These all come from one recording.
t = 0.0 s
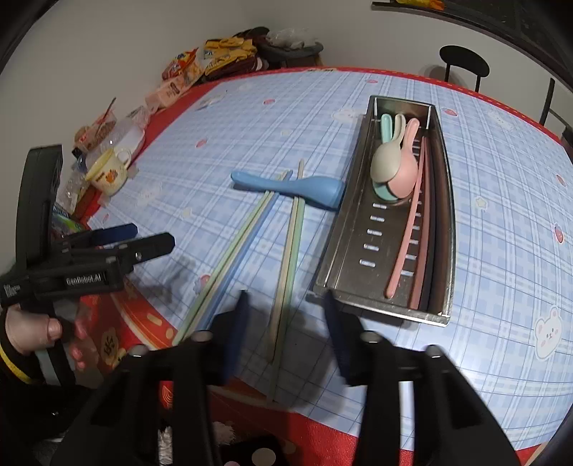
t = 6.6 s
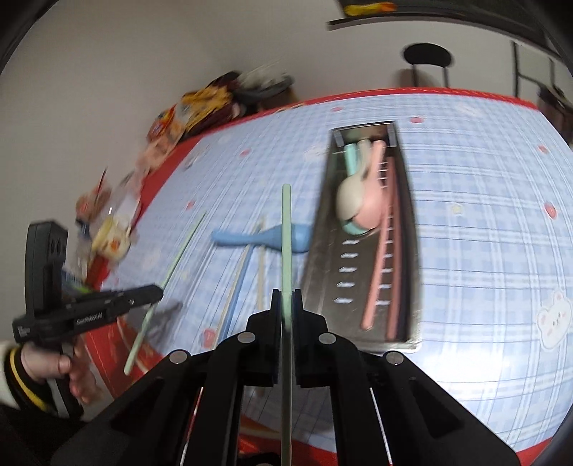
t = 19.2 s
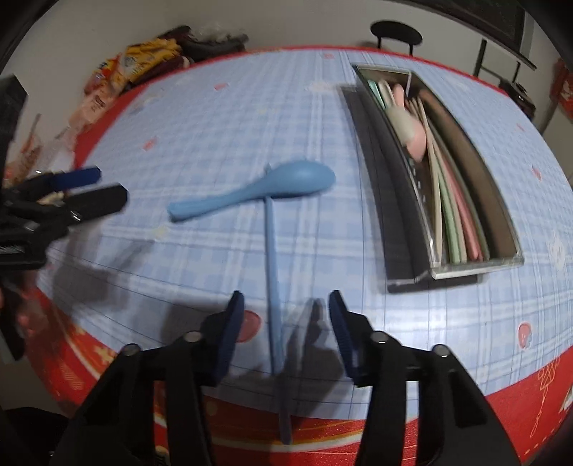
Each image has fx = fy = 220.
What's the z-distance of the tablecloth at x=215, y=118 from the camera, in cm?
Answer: 25.9 cm
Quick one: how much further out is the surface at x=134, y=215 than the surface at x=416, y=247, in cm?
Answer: 7.3 cm
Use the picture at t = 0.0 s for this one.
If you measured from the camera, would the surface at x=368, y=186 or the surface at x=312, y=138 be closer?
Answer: The surface at x=368, y=186
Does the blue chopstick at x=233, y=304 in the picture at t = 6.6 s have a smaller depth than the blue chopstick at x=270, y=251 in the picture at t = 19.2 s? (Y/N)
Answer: N
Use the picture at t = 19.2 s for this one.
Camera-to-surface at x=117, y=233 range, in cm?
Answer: 19.8 cm
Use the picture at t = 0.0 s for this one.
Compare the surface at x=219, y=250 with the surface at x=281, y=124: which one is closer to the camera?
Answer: The surface at x=219, y=250
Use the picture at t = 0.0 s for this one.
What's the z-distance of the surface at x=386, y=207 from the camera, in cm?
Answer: 20.5 cm
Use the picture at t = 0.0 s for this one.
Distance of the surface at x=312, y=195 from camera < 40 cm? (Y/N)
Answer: Y
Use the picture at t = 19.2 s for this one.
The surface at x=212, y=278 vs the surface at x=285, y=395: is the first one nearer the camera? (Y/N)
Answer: N
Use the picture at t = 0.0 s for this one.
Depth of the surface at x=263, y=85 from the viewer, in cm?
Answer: 46.0 cm
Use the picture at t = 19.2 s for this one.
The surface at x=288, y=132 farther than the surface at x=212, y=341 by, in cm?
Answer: 14.7 cm
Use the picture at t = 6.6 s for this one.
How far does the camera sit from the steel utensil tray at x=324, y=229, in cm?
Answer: 22.0 cm
